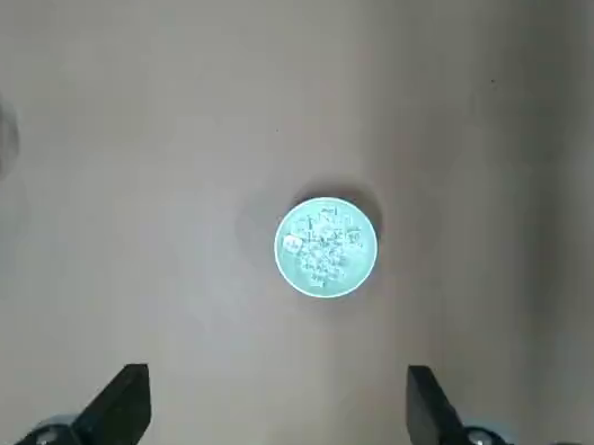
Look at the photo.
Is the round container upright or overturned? It is upright.
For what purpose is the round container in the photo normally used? It is normally used for holding food or small items.
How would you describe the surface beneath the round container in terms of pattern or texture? The surface is largely plain and smooth, with soft areas of light and shadow.
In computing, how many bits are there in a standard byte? Eight bits.
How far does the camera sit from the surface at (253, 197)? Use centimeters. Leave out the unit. 62
